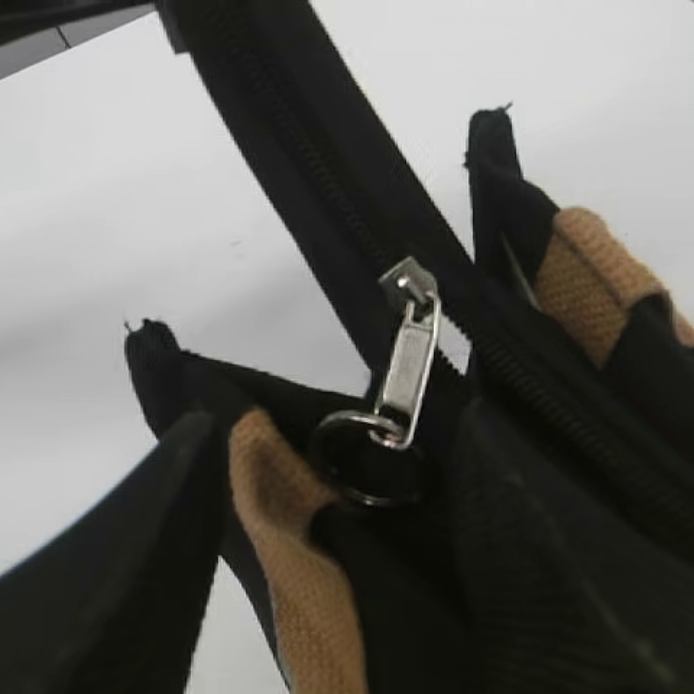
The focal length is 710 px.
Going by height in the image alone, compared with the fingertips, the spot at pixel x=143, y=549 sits lower.
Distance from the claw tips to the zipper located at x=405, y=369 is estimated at 20 millimetres.
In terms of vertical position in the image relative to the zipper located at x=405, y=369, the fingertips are further down.
